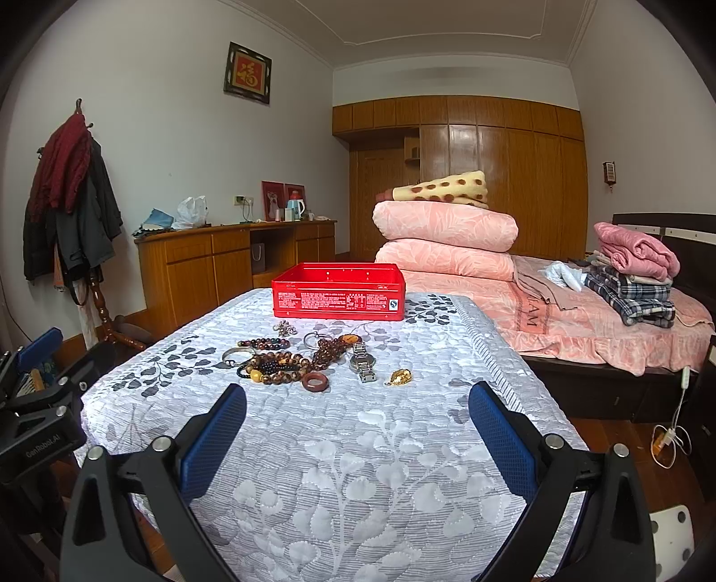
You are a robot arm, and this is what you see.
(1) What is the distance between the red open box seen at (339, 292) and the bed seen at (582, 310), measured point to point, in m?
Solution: The real-world distance between the red open box seen at (339, 292) and the bed seen at (582, 310) is approximately 0.902 meters.
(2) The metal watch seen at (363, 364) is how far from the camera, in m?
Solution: The metal watch seen at (363, 364) lies at roughly 0.334 meters from the camera.
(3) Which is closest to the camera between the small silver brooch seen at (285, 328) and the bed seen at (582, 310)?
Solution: Checking the small silver brooch seen at (285, 328) against the bed seen at (582, 310), the one with less depth is the small silver brooch.
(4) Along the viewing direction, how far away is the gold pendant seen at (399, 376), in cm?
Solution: In this image, the depth of the gold pendant seen at (399, 376) is roughly 30.9 centimeters.
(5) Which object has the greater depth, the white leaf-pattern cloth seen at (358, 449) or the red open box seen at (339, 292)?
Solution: Of the white leaf-pattern cloth seen at (358, 449) and the red open box seen at (339, 292), the one farther from the camera is the red open box.
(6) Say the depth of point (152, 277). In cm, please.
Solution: From where the picture was taken, point (152, 277) is about 150.0 centimeters away.
